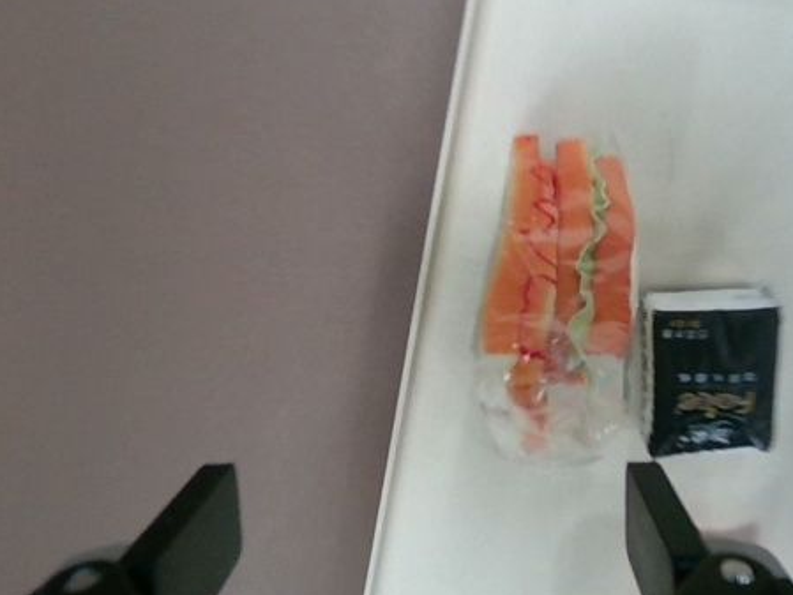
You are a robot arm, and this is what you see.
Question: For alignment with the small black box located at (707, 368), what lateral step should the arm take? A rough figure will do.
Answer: right 10 centimetres

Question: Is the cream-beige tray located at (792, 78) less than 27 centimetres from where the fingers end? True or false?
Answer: true

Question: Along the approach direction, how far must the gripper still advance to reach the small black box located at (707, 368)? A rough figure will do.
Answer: roughly 12 centimetres

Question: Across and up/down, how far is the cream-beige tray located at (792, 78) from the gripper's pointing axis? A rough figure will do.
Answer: right 13 centimetres; up 10 centimetres

